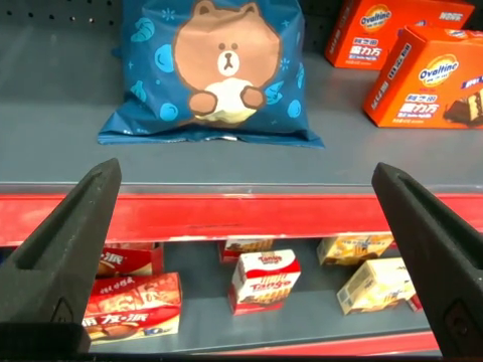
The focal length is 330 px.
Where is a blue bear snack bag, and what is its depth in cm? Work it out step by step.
Position in the image: (212, 65)
Opposite edges: (123, 70), (304, 73)
Span in pixels = √((304 - 123)² + (73 - 70)²) = 181 px
True span ≈ 16.9 cm
Distance = focal length · true span / span in pixels = 330 · 16.9 / 181 = 30.8 cm
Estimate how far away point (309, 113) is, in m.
0.39
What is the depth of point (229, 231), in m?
0.29
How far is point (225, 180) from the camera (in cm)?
28.7
